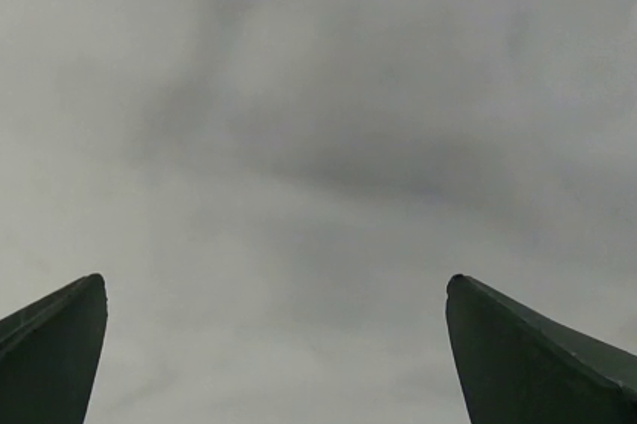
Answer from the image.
The distance from the fingertips to the white cloth located at <270, 87> is 67 mm.
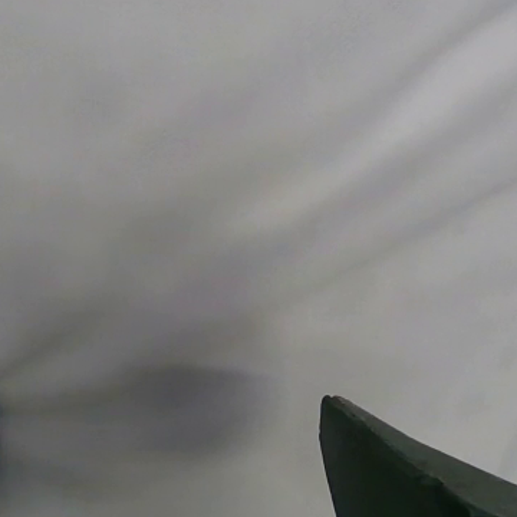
The distance from the fingertips to the white cloth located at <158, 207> is 55 mm.
